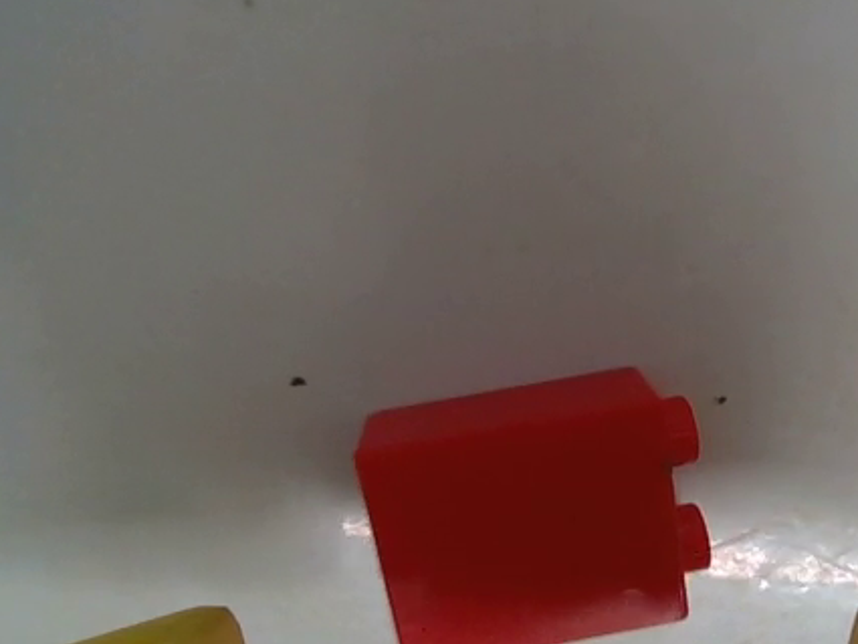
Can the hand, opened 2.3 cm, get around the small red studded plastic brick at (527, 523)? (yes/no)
No.

